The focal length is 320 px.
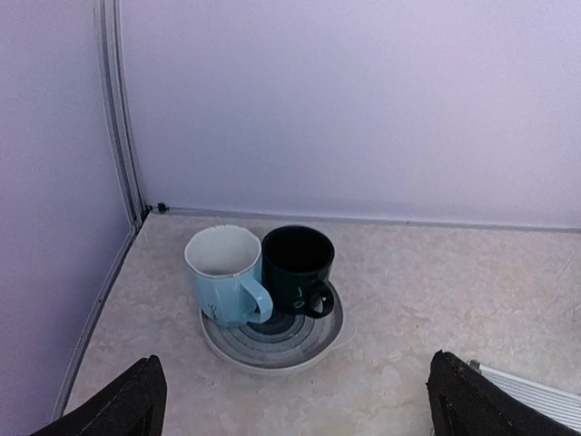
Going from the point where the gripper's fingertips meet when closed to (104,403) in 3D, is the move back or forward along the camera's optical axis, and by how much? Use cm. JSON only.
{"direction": "back", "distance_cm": 3.2}

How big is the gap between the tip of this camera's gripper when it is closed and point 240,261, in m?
0.279

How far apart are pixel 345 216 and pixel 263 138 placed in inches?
8.41

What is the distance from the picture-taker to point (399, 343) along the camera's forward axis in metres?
0.386

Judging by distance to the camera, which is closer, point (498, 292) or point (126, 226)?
point (498, 292)

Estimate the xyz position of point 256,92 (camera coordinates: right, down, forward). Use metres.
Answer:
(-0.055, -0.199, 0.477)

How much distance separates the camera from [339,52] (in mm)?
438

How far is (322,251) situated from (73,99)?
41.0 cm

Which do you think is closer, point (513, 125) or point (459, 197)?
point (513, 125)

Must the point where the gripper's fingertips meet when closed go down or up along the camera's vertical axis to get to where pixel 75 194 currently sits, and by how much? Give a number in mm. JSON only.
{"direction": "up", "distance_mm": 86}

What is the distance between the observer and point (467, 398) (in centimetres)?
6.7

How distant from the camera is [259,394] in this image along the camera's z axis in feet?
1.062

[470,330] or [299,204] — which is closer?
[470,330]

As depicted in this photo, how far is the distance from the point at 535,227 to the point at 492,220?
145 mm

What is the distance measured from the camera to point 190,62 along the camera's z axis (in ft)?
1.452

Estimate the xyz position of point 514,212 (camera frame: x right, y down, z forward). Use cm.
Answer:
(51.4, -1.5, 61.8)

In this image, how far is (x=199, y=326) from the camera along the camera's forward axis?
389 mm

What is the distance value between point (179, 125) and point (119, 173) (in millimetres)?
149

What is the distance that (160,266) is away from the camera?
46.5 cm

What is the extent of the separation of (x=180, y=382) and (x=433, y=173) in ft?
1.767

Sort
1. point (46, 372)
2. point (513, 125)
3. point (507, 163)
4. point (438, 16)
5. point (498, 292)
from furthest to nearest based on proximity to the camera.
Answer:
1. point (507, 163)
2. point (513, 125)
3. point (498, 292)
4. point (438, 16)
5. point (46, 372)

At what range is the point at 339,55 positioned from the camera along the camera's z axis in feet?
1.448

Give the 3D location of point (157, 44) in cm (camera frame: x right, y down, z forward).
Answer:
(-21.0, -27.2, 42.2)

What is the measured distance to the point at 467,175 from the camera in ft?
1.849

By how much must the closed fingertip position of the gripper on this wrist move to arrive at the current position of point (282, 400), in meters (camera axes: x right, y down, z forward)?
(-0.011, 0.152, 0.226)

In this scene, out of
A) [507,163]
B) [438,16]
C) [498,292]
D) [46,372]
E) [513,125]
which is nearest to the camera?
[46,372]

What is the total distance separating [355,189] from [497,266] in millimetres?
312
